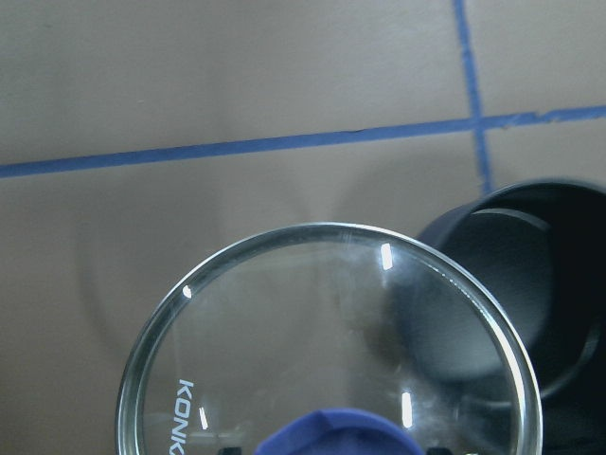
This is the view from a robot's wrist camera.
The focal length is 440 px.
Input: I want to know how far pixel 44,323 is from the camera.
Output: 32.9 centimetres
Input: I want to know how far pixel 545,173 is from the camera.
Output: 34.4 centimetres
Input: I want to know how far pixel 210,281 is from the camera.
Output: 21.8 centimetres
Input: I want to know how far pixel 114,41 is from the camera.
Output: 33.9 centimetres
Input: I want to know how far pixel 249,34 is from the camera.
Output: 34.2 centimetres
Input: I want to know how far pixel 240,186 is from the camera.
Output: 33.7 centimetres
